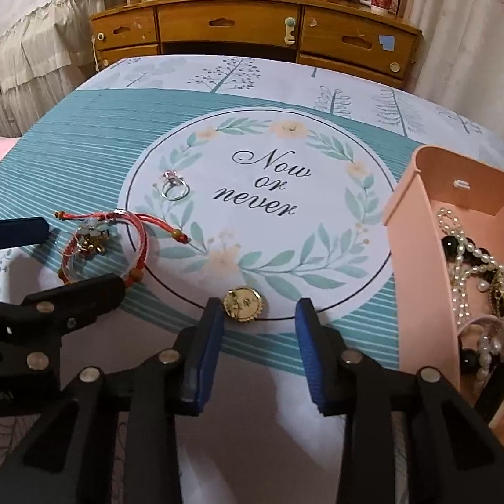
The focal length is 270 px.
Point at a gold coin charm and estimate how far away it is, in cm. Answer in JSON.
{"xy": [244, 303], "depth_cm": 12.9}
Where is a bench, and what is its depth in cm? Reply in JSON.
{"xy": [81, 161], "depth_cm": 19.3}
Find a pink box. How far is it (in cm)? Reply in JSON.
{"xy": [408, 266], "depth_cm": 12.7}
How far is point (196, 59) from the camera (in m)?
0.324
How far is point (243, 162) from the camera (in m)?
0.191
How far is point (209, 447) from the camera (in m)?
0.091
